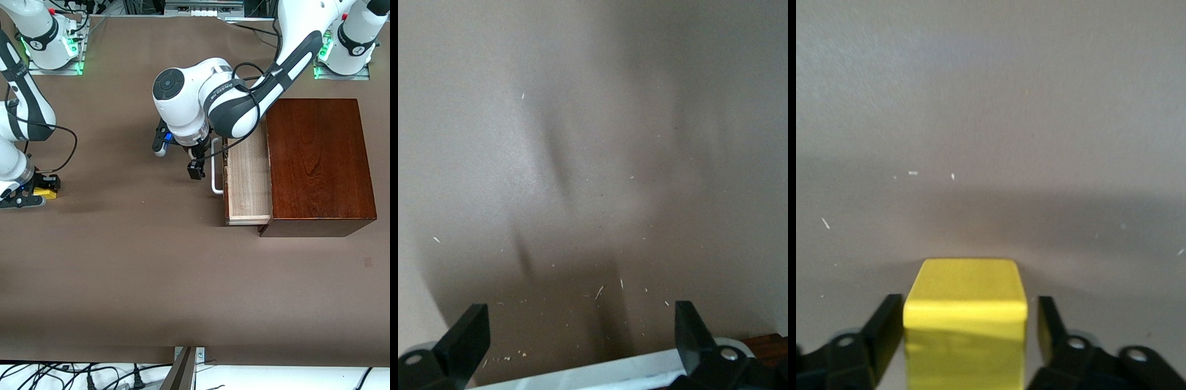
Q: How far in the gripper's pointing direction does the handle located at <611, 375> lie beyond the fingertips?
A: approx. 57 mm
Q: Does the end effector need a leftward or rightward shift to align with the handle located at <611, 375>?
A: right
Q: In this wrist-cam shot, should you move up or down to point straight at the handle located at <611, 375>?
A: down
